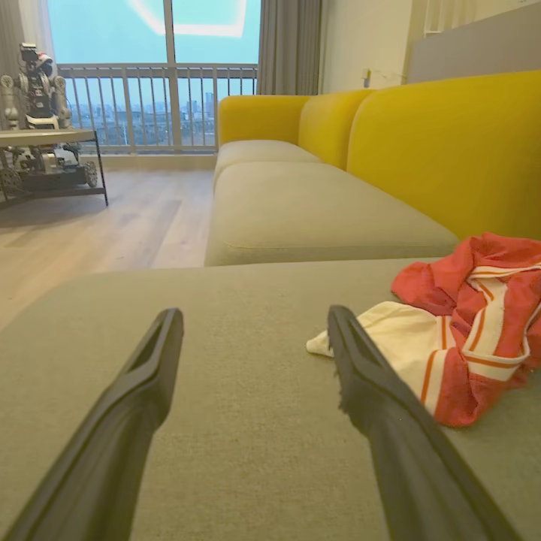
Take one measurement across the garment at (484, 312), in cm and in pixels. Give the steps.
Actual span ≈ 14.0 cm
Edge pixels: (448, 256), (526, 377)
Span in pixels = √((526 - 448)² + (377 - 256)²) = 144 px
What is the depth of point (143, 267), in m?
1.475
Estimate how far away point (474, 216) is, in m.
0.805
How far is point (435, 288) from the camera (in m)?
0.372
